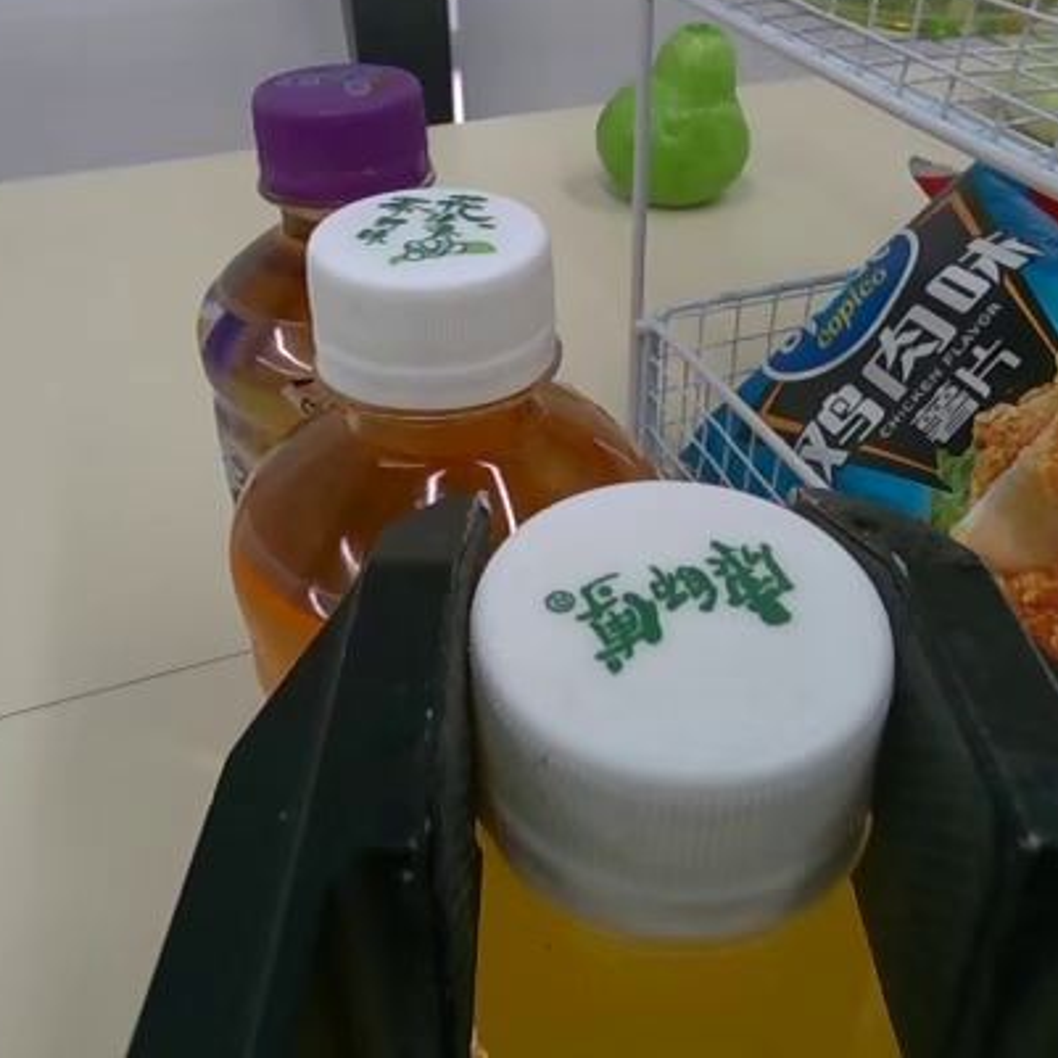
The cap seen at (684, 650) has a depth from the camera of 7.2 cm.
Side to side, the width of the cap seen at (684, 650) is about 2.8 cm.
Comparing the green pear toy seen at (700, 135) and the purple-capped bottle seen at (336, 127), the more distant object is the green pear toy.
